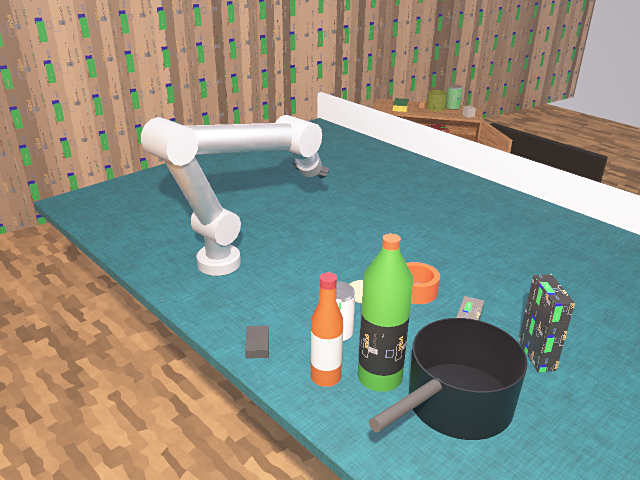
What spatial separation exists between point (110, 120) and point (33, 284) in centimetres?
105.1

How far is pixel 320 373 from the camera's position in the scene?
1.153 m

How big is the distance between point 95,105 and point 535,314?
9.602ft

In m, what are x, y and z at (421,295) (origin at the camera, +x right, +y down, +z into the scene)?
(0.231, 0.126, 1.390)

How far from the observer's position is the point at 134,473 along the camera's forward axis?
6.765 ft

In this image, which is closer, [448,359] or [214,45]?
[448,359]

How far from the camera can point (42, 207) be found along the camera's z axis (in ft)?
5.873

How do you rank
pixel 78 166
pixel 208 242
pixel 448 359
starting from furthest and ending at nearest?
pixel 78 166 → pixel 208 242 → pixel 448 359

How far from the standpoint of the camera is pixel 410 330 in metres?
1.319

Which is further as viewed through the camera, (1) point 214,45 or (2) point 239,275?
(1) point 214,45

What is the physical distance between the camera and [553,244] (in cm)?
164.6

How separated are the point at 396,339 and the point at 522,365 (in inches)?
8.94

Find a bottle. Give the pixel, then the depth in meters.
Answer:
(327,335), 1.105 meters

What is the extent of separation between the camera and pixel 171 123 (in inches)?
49.72

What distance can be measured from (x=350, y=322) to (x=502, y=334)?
1.000ft

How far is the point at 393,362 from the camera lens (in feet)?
3.693

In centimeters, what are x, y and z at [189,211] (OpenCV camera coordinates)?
(-38.1, -8.3, 178.1)

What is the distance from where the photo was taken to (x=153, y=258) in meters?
1.556
